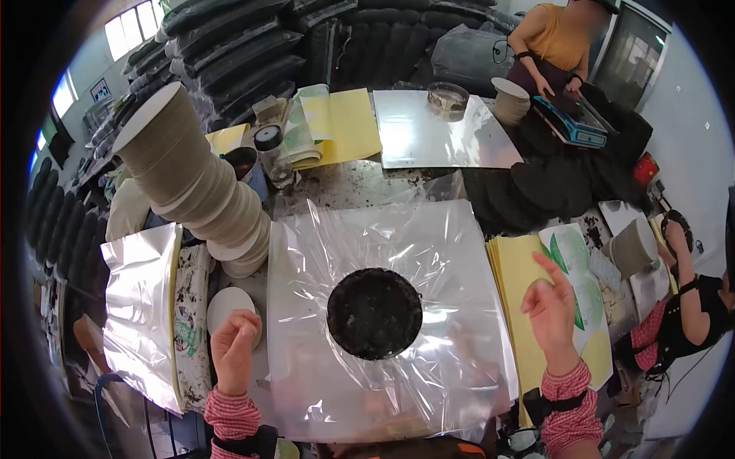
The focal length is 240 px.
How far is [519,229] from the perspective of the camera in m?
0.593

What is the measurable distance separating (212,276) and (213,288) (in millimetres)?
47

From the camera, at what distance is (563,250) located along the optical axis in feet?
1.714

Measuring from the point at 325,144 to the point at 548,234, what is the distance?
71.6 centimetres

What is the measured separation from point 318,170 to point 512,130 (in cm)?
75.0

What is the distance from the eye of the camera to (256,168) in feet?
1.751

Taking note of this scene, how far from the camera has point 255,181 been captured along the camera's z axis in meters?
0.540

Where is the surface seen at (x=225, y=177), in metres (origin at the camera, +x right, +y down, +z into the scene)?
(-0.287, -0.111, 0.343)

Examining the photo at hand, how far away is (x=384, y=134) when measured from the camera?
2.375 ft

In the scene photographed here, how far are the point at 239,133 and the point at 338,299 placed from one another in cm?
67.9

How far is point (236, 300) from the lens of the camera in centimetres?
45.0

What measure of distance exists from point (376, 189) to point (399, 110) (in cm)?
41.5

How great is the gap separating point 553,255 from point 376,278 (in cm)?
47.4

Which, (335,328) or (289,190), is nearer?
(335,328)

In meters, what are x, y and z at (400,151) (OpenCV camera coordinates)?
(0.047, -0.269, 0.685)

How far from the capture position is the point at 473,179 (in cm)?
64.2

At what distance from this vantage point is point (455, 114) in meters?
0.837

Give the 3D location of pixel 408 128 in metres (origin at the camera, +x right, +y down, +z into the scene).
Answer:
(0.083, -0.391, 0.764)

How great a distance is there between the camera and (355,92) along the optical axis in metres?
0.876
